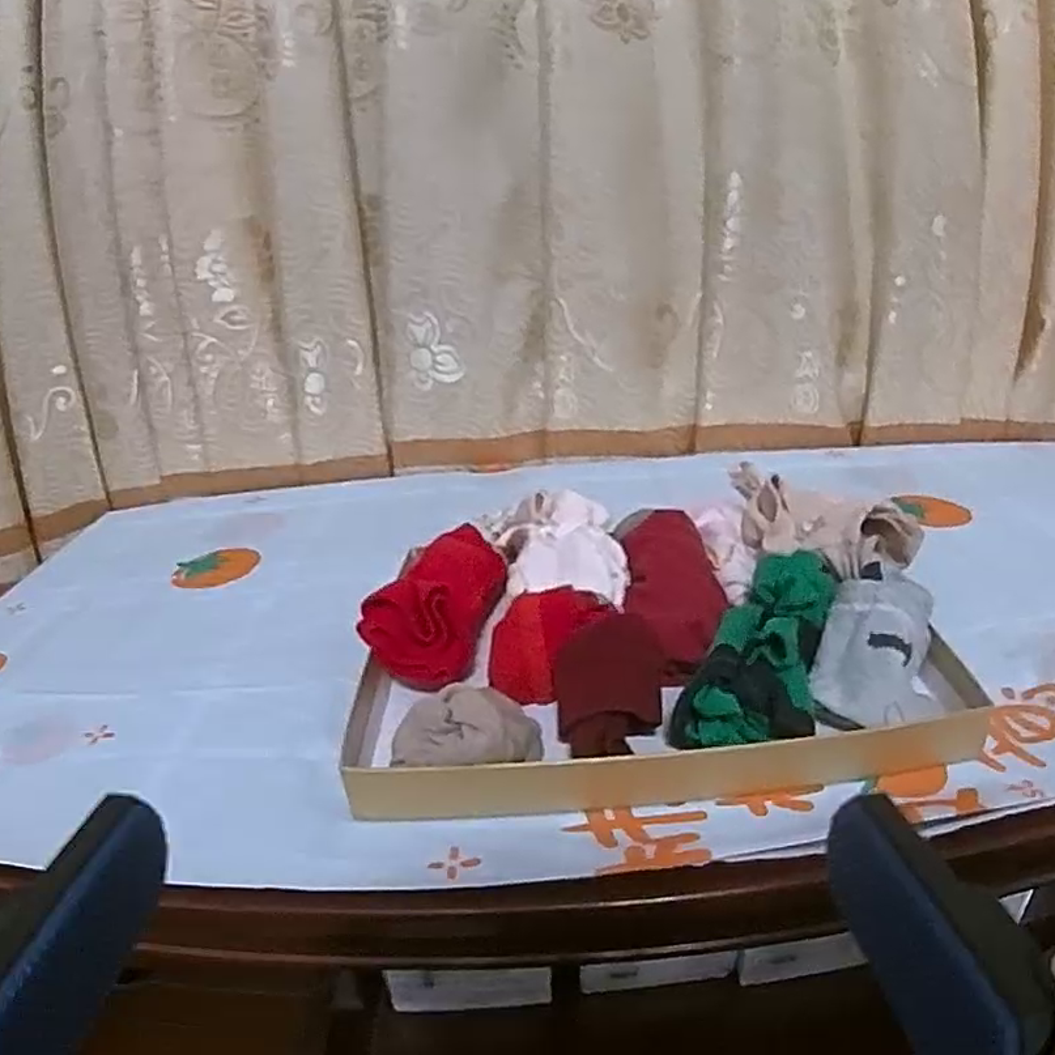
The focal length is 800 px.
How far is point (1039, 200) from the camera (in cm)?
67.0
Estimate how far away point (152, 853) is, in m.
0.10
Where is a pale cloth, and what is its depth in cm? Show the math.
Pixel: (460, 726)
Endpoints: (466, 684), (466, 764)
Apparent span = 764 − 684 = 80 px
Physical span ≈ 3.6 cm
Depth = focal length × physical span ÷ apparent span = 800 × 3.6 ÷ 80 = 36.0 cm
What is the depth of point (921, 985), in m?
0.08
